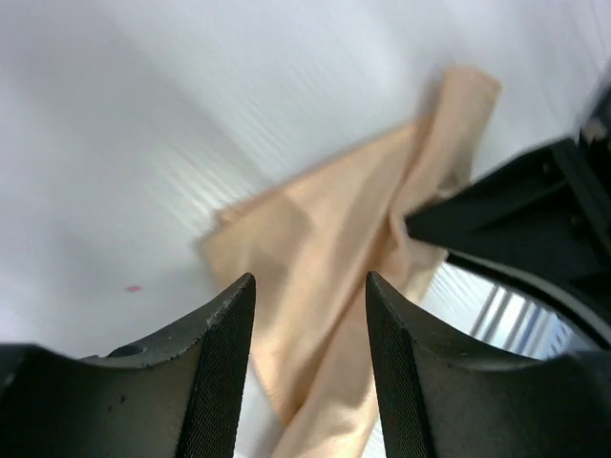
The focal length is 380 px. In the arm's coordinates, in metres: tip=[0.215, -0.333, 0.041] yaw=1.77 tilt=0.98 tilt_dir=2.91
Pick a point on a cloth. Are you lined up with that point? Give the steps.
Cloth: at (310, 238)
Where the gripper would land, going straight down: (265, 267)
Error right in the picture ≈ 0.026 m
Error up in the picture ≈ 0.013 m
Picture right, in the arm's axes = (cos(yaw), sin(yaw)) = (cos(1.77), sin(1.77)) = (-0.198, 0.980)
Picture up, in the arm's axes = (-sin(yaw), cos(yaw)) = (-0.980, -0.198)
Move = error right · picture right + error up · picture up = 0.026 · (-0.198, 0.980) + 0.013 · (-0.980, -0.198) = (-0.018, 0.023) m
Target = tip + move = (0.215, -0.333) + (-0.018, 0.023) = (0.197, -0.310) m
Length of the move = √((-0.018)² + 0.023²) = 0.029 m
Lined up (within 0.02 m)? 0.029 ≥ 0.02, so no
